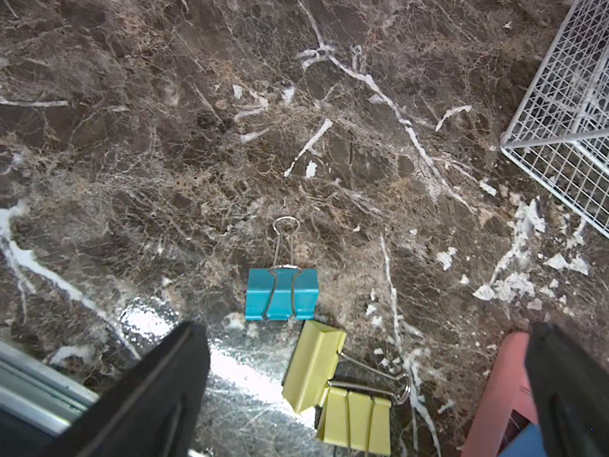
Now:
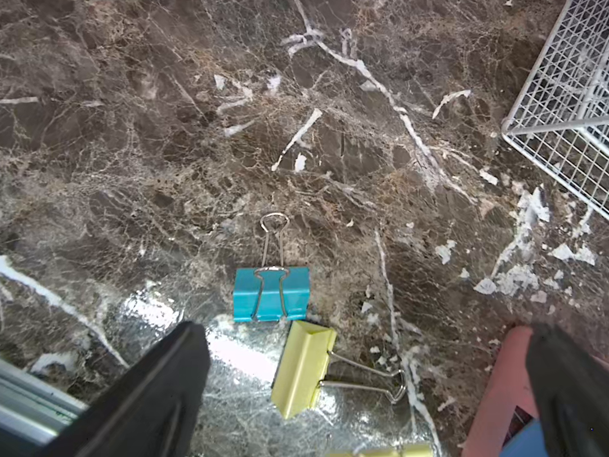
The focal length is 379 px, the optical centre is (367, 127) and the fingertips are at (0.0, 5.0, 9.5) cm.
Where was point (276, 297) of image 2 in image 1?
[287, 296]
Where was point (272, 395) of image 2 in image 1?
[283, 391]
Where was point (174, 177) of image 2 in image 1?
[192, 180]
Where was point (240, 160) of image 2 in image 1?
[254, 165]
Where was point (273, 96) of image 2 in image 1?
[287, 106]
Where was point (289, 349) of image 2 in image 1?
[301, 347]
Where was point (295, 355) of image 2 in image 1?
[307, 353]
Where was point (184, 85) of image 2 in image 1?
[204, 93]
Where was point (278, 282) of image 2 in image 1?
[290, 281]
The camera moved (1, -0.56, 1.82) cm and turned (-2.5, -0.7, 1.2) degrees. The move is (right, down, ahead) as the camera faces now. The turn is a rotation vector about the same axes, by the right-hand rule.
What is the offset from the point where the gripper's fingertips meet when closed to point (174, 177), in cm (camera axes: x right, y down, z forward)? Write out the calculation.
Match in image 1: (192, 180)
Lens distortion: small
With the camera's turn undone = (192, 180) rotated by (2.5, 0.7, -1.2) degrees = (199, 167)
Disparity in x = 199 − 174 = 25 px
Pixels from centre = 199 − 367 = -168 px
Depth = (focal length × move right − pixels from centre × move ahead) ÷ disparity = (379 × 1 − (-168) × 1.82) ÷ 25 = (379 − (-305.76)) ÷ 25 = 684.76 ÷ 25 = 27.4 cm
Right of the camera ≈ -14.0 cm
Down from the camera ≈ 3.4 cm
From the fingertips = (right, down, depth) − fingertips = (-14.0, 3.4, 27.4) − (0.0, 5.0, 9.5) = (-14.0, -1.6, 17.9) cm
Between the fingers? no
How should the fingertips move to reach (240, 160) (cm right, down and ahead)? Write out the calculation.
Match in image 1: (254, 165)
Lens distortion: small
With the camera's turn undone = (254, 165) rotated by (2.5, 0.7, -1.2) degrees = (260, 151)
Disparity in x = 260 − 240 = 20 px
Pixels from centre = 260 − 367 = -107 px
Depth = (focal length × move right − pixels from centre × move ahead) ÷ disparity = (379 × 1 − (-107) × 1.82) ÷ 20 = (379 − (-194.74)) ÷ 20 = 573.74 ÷ 20 = 28.7 cm
Right of the camera ≈ -9.6 cm
Down from the camera ≈ 2.3 cm
From the fingertips = (right, down, depth) − fingertips = (-9.6, 2.3, 28.7) − (0.0, 5.0, 9.5) = (-9.6, -2.7, 19.2) cm
Between the fingers? no
